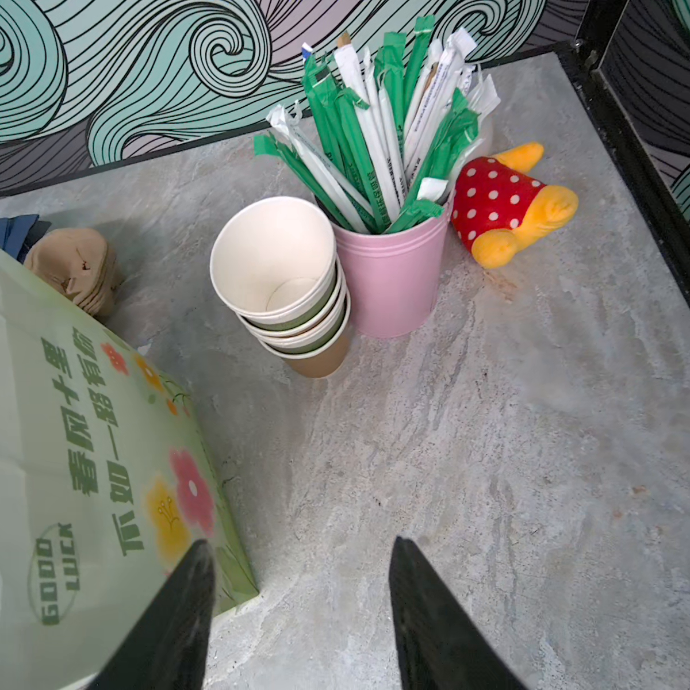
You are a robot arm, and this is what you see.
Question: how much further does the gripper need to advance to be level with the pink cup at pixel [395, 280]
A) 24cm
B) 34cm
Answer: A)

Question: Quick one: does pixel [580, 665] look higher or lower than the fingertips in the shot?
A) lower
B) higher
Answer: A)

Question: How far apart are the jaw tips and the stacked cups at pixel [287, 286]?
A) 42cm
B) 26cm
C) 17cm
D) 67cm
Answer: B)

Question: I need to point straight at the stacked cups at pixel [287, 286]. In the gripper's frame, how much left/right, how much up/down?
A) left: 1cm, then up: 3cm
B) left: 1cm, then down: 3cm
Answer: B)

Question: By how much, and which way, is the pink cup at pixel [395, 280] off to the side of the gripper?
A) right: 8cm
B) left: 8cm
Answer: A)

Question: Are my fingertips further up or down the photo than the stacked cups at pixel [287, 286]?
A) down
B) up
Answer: A)

